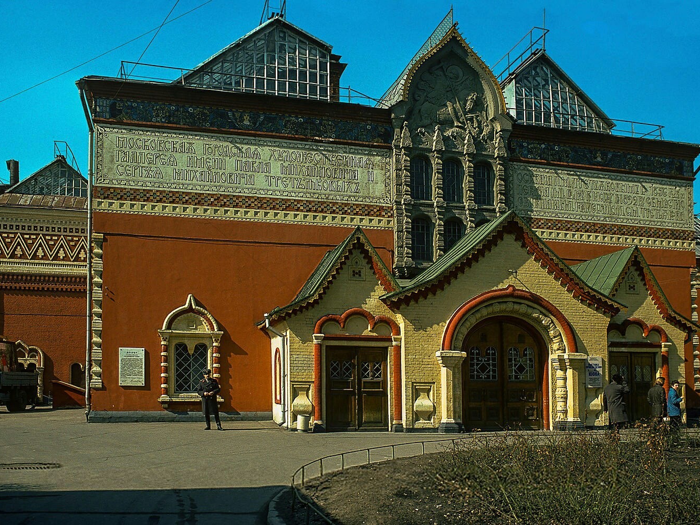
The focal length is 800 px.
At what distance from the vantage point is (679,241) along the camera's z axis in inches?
1189

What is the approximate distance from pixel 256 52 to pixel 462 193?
868 cm

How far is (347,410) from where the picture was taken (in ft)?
71.5

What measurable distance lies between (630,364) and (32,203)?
25.8 metres

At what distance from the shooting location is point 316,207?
2598 cm

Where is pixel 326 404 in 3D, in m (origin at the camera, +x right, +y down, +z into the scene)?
(-0.64, 3.83, 21.57)

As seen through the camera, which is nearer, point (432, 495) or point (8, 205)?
point (432, 495)

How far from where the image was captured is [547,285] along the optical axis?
898 inches

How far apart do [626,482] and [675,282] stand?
21.3 metres

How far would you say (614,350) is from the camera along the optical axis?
24.3 m

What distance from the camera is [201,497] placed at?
1174 centimetres

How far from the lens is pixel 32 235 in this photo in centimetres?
3395

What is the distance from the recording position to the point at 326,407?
21570 millimetres

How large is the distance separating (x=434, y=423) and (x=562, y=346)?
4347 millimetres

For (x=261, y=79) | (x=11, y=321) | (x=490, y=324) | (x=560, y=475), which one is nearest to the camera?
(x=560, y=475)

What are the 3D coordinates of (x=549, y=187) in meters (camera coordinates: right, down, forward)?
(7.10, -2.69, 28.68)

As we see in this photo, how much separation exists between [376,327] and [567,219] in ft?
33.3

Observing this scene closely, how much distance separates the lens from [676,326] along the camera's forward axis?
2518 centimetres

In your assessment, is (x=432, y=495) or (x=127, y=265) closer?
(x=432, y=495)

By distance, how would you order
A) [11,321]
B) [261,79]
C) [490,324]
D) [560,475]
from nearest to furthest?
[560,475], [490,324], [261,79], [11,321]

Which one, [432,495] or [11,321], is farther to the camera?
[11,321]

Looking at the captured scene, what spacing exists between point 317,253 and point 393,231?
9.01 ft

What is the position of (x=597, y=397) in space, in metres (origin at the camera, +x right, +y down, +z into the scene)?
(7.04, 3.83, 22.88)
